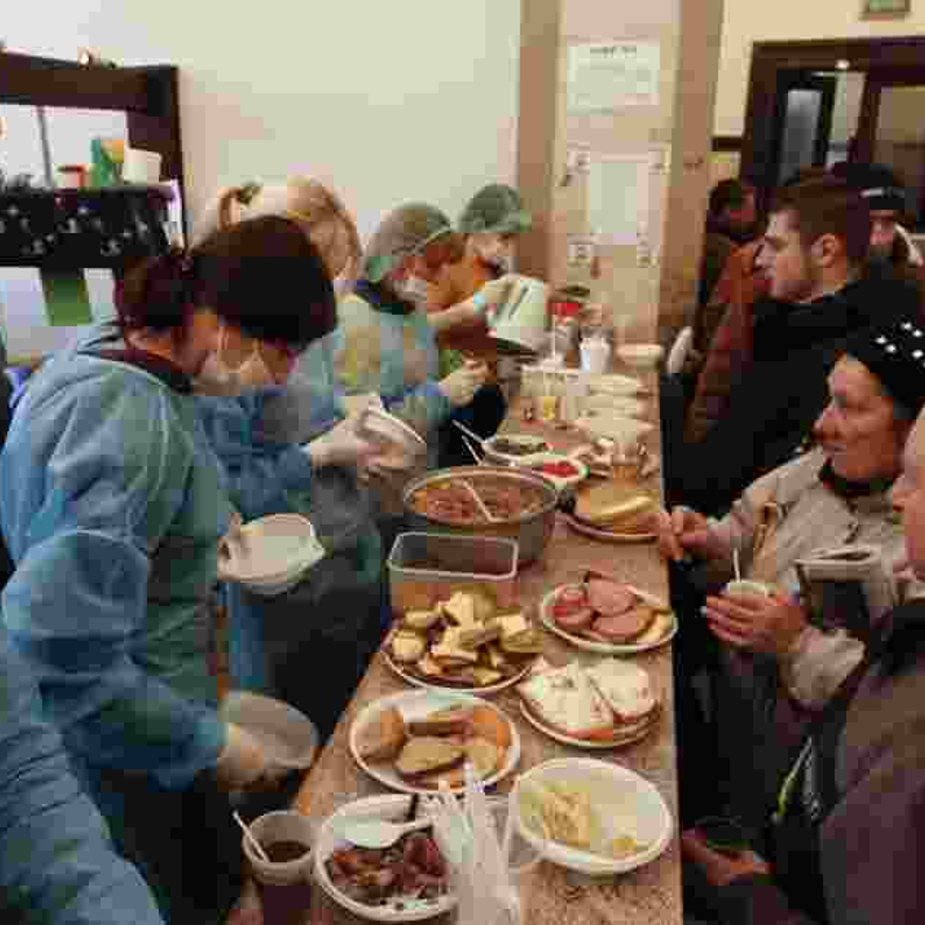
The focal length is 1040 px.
- Need the plate of bread slice @ 433,740's length.
Options: 0.3 ft | 0.7 ft
- 0.7 ft
- The white ceramic plate @ 418,713: how long?
Options: 0.7 ft | 0.4 ft
- 0.7 ft
- Can u tell how long the white bowl @ 613,807 is
Options: 0.6 ft | 1.4 ft
- 0.6 ft
- What's the physical length of the large metal bowl @ 506,529?
Options: 1.6 ft | 3.0 ft | 0.9 ft
- 0.9 ft
